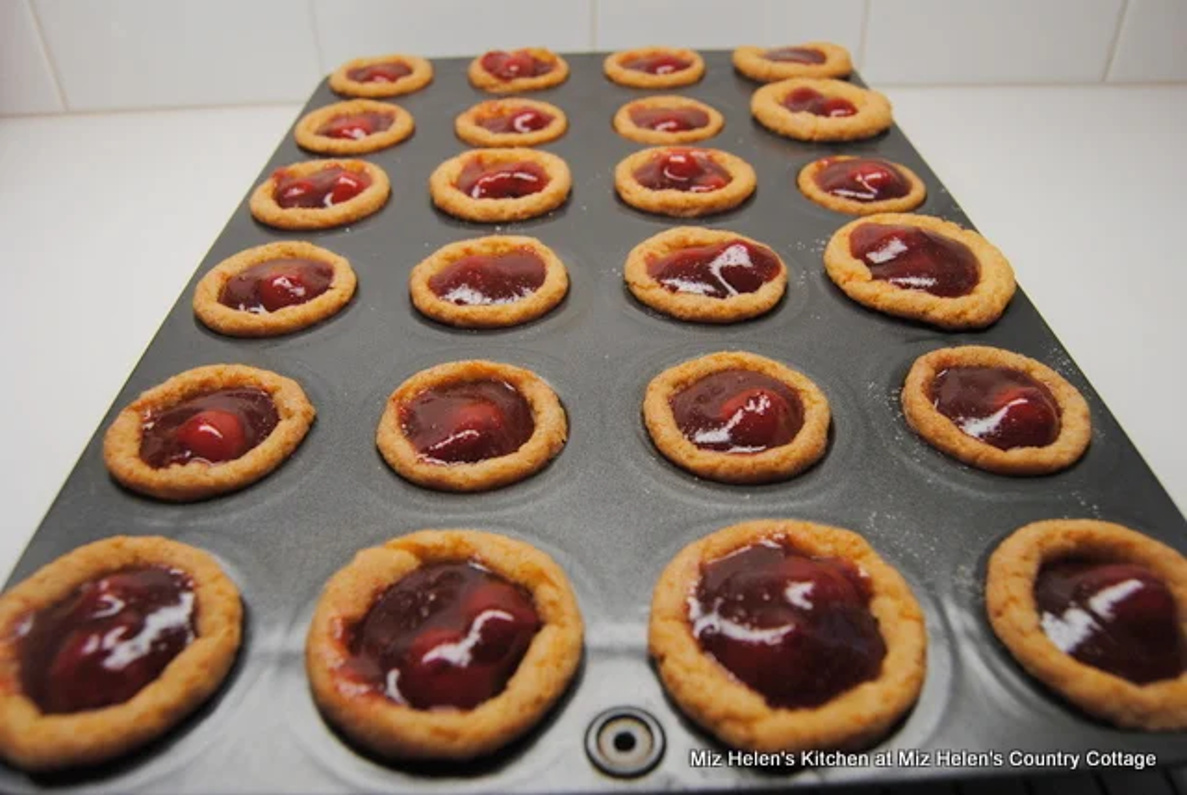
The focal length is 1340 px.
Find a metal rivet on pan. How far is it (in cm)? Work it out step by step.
Position in the image: (625, 742)
Endpoints: (587, 738), (663, 745)
Span in the image = √((663 - 587)² + (745 - 738)²) = 76 px
Physical span ≈ 1.3 cm
Distance from the camera = focal length · physical span / span in the image = 1340 · 1.3 / 76 = 22.9 cm
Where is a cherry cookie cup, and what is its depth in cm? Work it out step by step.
Position in the image: (444, 643)
Endpoints: (310, 675), (579, 612)
Span in the image = √((579 - 310)² + (675 - 612)²) = 276 px
Physical span ≈ 5.1 cm
Distance from the camera = focal length · physical span / span in the image = 1340 · 5.1 / 276 = 24.8 cm
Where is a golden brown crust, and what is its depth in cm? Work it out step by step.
Position in the image: (446, 723)
Endpoints: (308, 673), (581, 621)
Span in the image = √((581 - 308)² + (673 - 621)²) = 278 px
Physical span ≈ 5.0 cm
Distance from the camera = focal length · physical span / span in the image = 1340 · 5.0 / 278 = 24.1 cm
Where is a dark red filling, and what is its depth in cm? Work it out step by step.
Position in the image: (442, 638)
Endpoints: (340, 669), (535, 610)
Span in the image = √((535 - 340)² + (669 - 610)²) = 204 px
Physical span ≈ 3.7 cm
Distance from the camera = focal length · physical span / span in the image = 1340 · 3.7 / 204 = 24.3 cm
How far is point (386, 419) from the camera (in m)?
0.297
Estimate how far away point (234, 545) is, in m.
0.271
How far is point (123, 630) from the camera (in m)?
0.246
